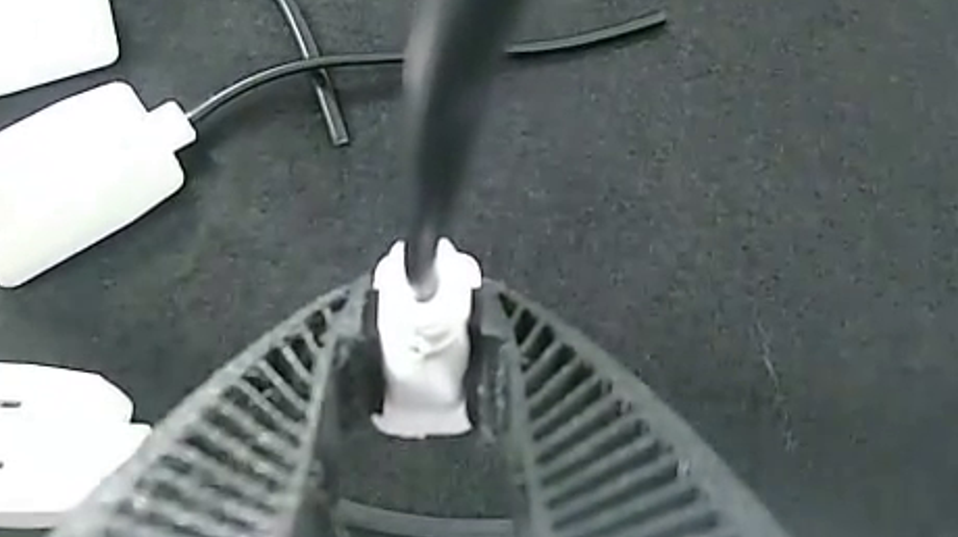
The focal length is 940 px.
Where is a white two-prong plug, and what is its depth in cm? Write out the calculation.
Pixel: (419, 363)
Endpoints: (380, 338), (467, 338)
Size in pixels = 467 - 380 = 87 px
Real size ≈ 1.1 cm
Distance = focal length × real size / size in pixels = 940 × 1.1 / 87 = 11.9 cm
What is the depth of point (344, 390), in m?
0.111
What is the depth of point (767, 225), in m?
0.229
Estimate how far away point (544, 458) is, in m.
0.096
